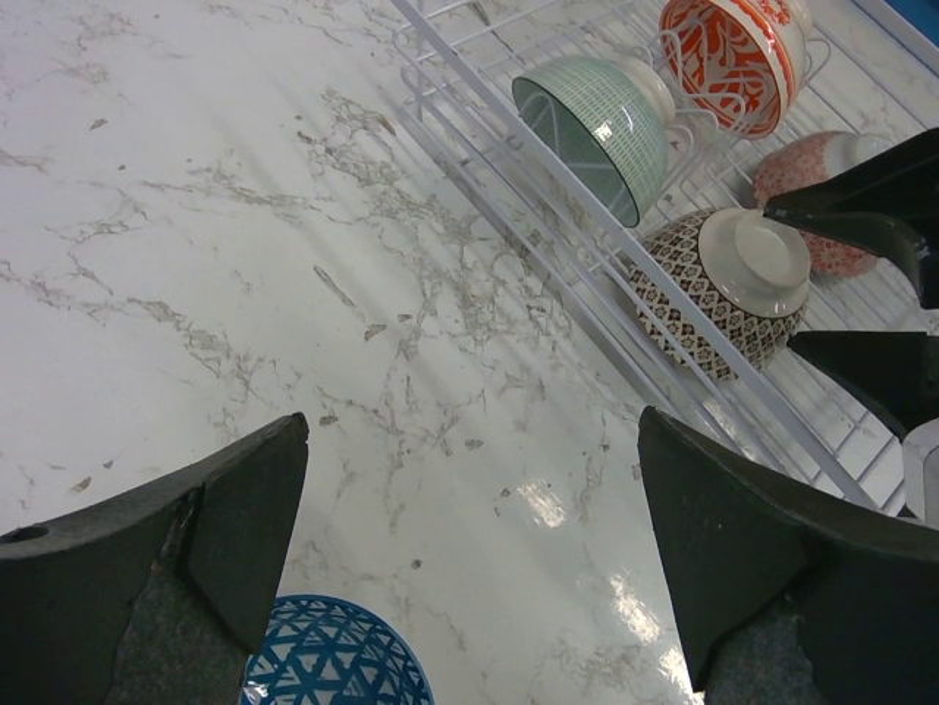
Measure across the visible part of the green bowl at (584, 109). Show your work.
Actual span ≈ 9.1 cm
Edges: (544, 65), (660, 187)
Span in the image = sqrt((660 - 544)^2 + (187 - 65)^2) = 168 px
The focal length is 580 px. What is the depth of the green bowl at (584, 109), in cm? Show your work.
Depth = focal length * actual span / span in the image = 580 * 9.1 / 168 = 31.4 cm
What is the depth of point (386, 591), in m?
0.302
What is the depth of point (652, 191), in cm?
32.0
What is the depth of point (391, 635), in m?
0.244
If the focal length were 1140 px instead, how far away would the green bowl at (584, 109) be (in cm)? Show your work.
Depth = focal length * actual span / span in the image = 1140 * 9.1 / 168 = 61.8 cm
